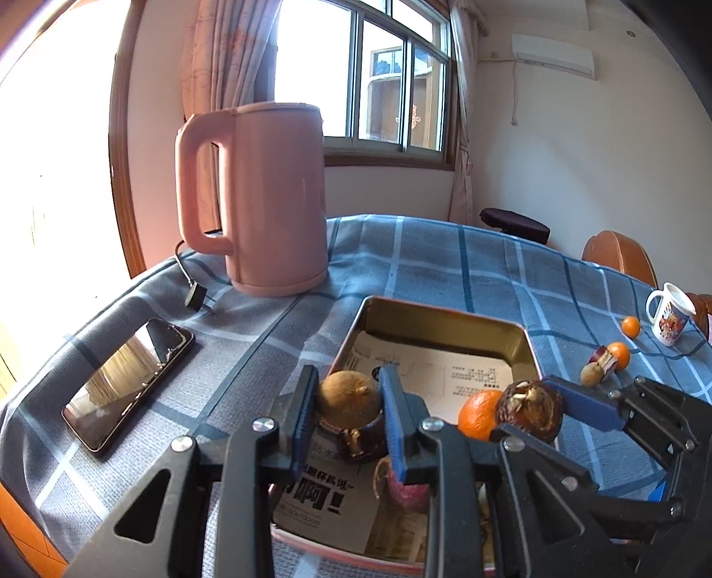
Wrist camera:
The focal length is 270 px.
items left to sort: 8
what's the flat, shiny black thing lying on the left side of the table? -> it's a phone lying on the tablecloth.
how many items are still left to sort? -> 8 items
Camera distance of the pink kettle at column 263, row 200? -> 27.1 cm
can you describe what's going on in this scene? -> two dark robot grippers are working over a rectangular tin lined with printed paper, with round produce in and around it. the tin sits on a table with a blue plaid cloth, along with a kettle, a phone and a mug. behind the table there's a window with curtains and an air conditioner on the wall.
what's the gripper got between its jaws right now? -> it looks like it's holding a round, brown, fruit-like object.
